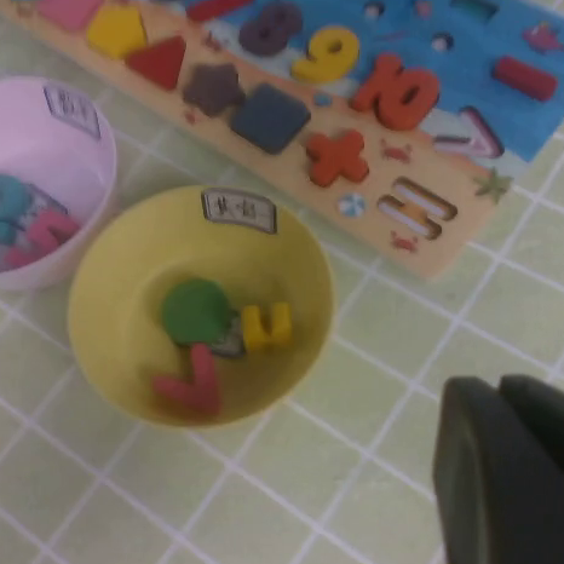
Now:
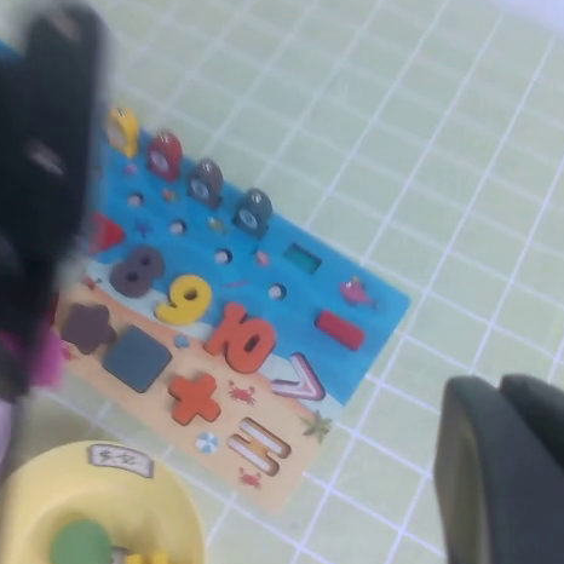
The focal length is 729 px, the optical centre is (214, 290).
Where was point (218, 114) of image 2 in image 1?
out of view
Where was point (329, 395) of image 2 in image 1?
[510, 151]
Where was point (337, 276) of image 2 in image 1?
[519, 21]
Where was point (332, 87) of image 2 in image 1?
out of view
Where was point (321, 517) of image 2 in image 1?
[487, 290]
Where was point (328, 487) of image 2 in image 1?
[498, 256]
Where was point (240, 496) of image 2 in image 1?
[385, 264]
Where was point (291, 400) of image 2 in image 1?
[459, 158]
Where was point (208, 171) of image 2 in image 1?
out of view
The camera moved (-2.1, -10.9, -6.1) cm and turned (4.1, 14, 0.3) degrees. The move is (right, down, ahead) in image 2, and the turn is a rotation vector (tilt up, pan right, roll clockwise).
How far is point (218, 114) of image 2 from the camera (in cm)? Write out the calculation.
Same point in image 1: out of view, so can't triangulate
Depth ≈ 56.8 cm
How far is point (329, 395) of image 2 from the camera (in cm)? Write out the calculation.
Same point in image 1: (510, 151)
Lens distortion: small
With the camera's turn undone = (510, 151) rotated by (-4.1, -14, -0.3) degrees = (315, 211)
Disparity in y = 211 − 395 = -184 px
Pixels from centre = 211 − 290 = -79 px
Depth = (focal length × move down − pixels from centre × move ahead) / disparity = (729 × (-10.9) − (-79) × (-6.1)) / (-184) = (-7946.1 − 481.9) / (-184) = -8428 / (-184) = 45.8 cm
